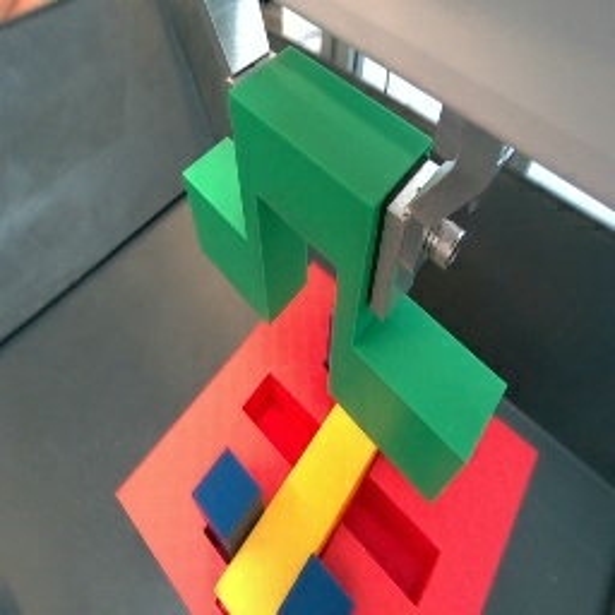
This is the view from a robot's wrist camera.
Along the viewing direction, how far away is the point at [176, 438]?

Roughly 11.6 in.

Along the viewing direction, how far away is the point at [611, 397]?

Roughly 12.1 in.

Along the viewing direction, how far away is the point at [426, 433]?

Roughly 5.4 in.

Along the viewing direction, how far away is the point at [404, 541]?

Roughly 11.6 in.

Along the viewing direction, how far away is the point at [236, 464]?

Roughly 9.1 in.

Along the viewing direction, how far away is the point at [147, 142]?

Roughly 18.8 in.

